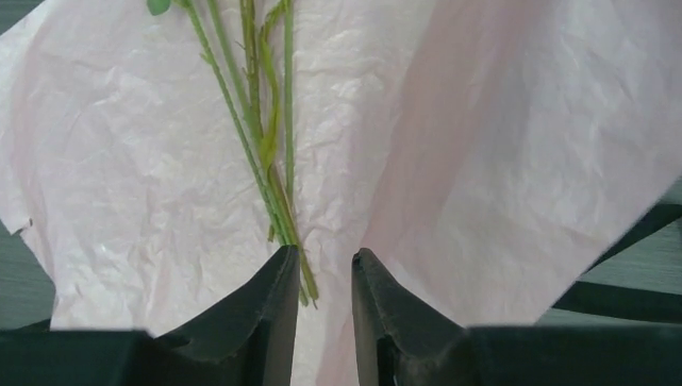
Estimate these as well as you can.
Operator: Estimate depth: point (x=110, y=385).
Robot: Its depth is about 3.2 centimetres.
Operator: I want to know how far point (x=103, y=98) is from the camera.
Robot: 42.5 centimetres.
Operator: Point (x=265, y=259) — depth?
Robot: Approximately 40.2 centimetres.
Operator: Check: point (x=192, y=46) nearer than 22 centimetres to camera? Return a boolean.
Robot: False
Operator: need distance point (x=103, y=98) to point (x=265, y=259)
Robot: Best guess: 21.5 centimetres.
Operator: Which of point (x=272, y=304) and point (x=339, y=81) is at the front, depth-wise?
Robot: Point (x=272, y=304) is the nearer one.
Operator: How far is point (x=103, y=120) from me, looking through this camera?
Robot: Estimated at 42.5 centimetres.
